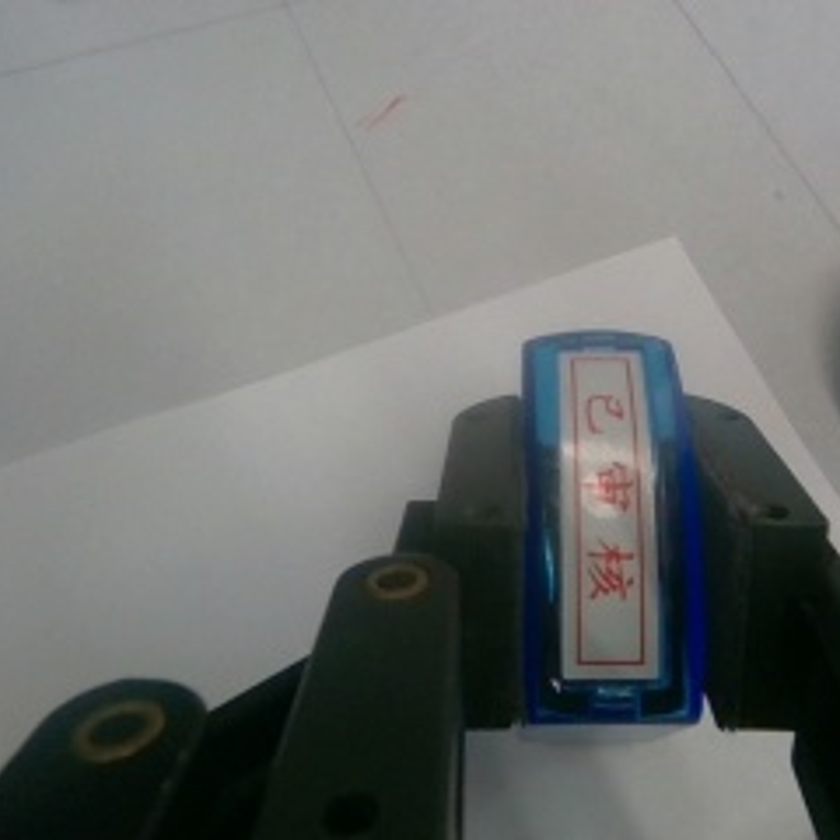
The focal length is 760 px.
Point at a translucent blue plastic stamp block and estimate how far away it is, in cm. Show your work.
Position in the image: (614, 561)
Endpoints: (614, 334), (614, 719)
Span in the image = 719 - 334 = 385 px
True span ≈ 4.4 cm
Distance from the camera = focal length * true span / span in the image = 760 * 4.4 / 385 = 8.7 cm
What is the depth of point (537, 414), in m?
0.090
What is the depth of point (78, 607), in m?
0.128
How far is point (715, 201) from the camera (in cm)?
17.0
